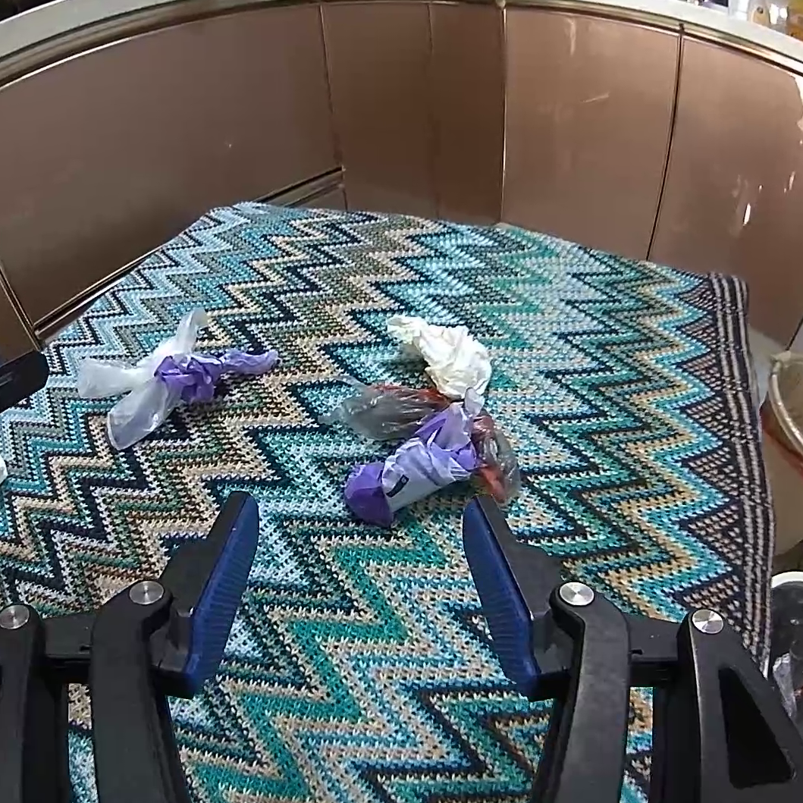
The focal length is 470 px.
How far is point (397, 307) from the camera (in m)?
0.363
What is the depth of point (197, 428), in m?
0.293
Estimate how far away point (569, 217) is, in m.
1.110
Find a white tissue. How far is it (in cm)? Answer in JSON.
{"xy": [456, 362], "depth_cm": 28.7}
